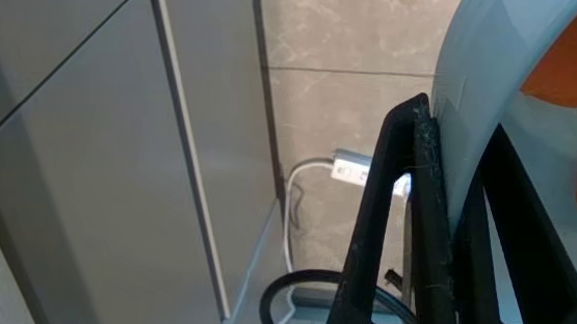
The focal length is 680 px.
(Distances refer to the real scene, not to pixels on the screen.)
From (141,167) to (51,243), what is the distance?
17.8 centimetres

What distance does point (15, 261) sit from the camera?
0.564 metres

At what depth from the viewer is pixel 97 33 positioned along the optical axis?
667 mm

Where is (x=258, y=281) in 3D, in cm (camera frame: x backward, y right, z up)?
(-126.5, -5.0, -22.0)

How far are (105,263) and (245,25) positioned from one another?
52.5 cm

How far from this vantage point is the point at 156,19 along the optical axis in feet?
2.576

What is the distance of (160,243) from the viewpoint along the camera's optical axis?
0.835 metres

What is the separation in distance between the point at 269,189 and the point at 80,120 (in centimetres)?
69.9

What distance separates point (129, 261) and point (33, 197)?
0.195m

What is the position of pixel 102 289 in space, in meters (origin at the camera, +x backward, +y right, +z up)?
(-0.700, -0.181, -0.126)

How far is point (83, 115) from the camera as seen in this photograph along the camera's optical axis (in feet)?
2.130

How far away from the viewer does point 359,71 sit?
4.164 feet

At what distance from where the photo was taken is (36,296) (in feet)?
1.943

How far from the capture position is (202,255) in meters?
0.976

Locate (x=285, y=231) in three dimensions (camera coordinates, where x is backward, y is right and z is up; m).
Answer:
(-1.443, -0.001, -0.145)

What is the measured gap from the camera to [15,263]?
564 millimetres

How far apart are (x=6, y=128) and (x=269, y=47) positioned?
781mm
